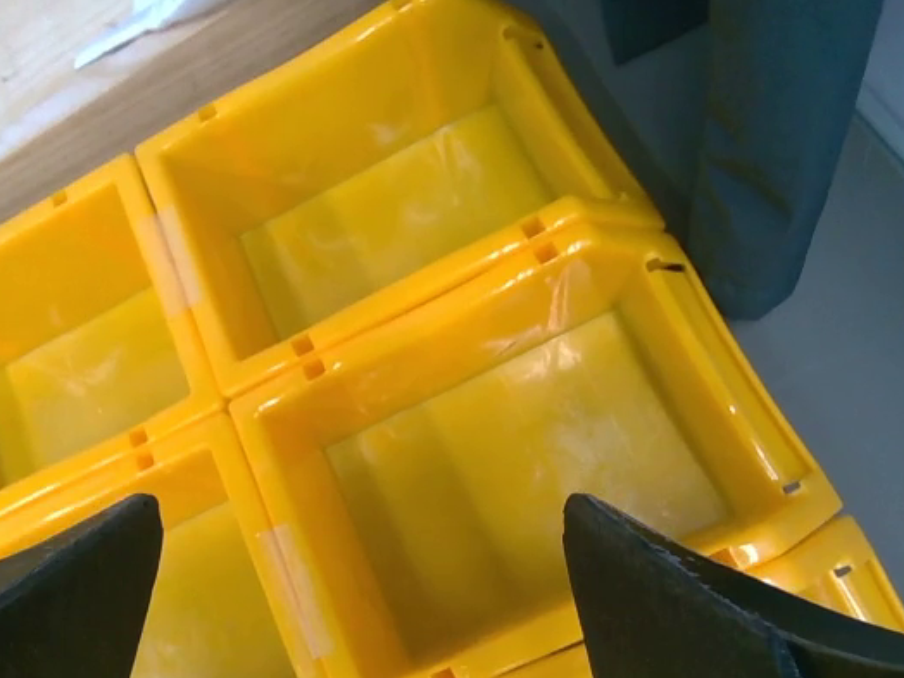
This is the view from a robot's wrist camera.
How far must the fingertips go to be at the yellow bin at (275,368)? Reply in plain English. Distance is 10.4 centimeters.
